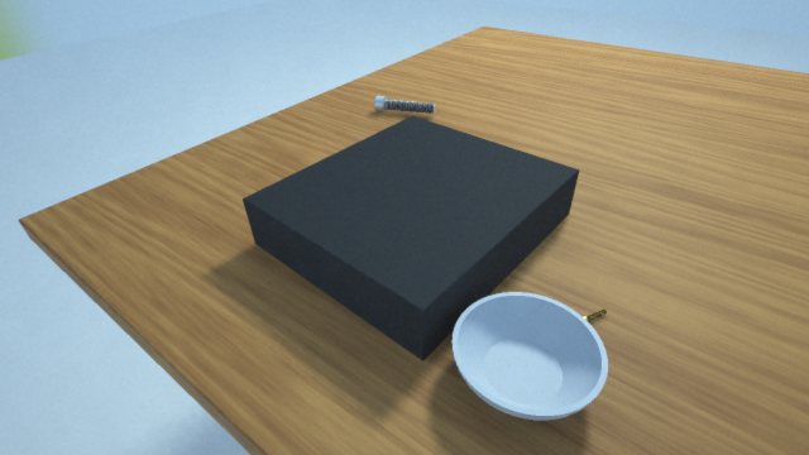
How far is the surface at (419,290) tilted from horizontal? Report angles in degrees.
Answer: approx. 0°
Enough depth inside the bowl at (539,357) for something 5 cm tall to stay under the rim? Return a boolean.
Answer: false
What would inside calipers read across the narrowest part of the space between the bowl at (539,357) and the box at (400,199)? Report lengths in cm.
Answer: approx. 1 cm
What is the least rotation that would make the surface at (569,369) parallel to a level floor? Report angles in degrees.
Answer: approx. 38°
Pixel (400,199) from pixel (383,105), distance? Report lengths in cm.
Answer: approx. 33 cm
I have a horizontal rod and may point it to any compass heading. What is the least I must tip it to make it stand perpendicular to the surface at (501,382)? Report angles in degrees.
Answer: approx. 90°
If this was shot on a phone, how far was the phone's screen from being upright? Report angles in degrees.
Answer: approx. 37°
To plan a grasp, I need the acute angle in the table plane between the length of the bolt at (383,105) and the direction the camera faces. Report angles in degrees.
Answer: approx. 73°
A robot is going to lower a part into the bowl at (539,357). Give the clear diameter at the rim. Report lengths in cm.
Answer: approx. 9 cm
